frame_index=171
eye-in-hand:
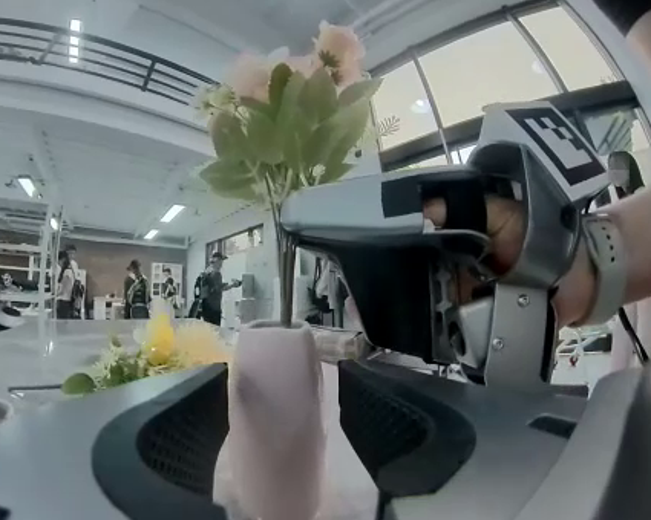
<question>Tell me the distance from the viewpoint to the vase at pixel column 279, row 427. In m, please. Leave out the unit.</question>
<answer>0.10</answer>
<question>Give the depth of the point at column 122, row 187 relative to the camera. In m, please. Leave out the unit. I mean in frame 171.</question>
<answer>2.69</answer>
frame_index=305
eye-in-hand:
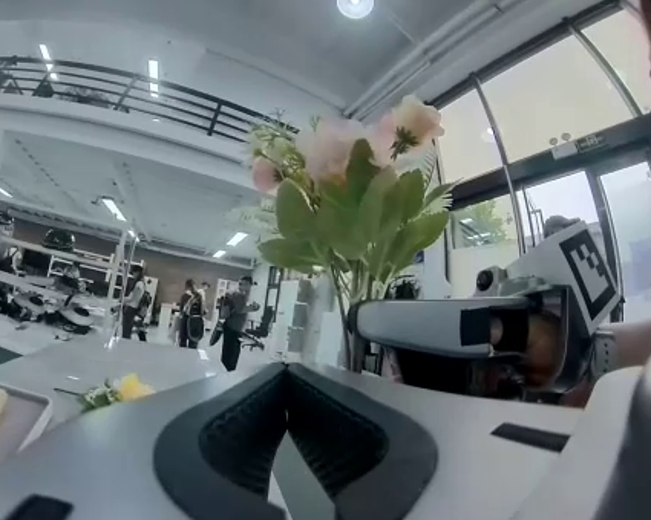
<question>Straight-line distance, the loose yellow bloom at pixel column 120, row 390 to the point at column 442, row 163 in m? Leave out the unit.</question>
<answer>3.79</answer>
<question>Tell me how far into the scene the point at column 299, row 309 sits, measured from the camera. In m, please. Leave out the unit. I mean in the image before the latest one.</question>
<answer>3.03</answer>
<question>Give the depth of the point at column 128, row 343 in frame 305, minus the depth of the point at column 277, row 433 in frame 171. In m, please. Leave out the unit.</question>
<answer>0.71</answer>
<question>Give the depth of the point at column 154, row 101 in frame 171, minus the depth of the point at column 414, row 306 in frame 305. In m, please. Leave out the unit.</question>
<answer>1.44</answer>
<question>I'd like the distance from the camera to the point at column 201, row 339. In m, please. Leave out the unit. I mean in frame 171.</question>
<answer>0.22</answer>
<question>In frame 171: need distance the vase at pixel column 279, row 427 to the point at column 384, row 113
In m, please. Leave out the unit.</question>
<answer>3.92</answer>
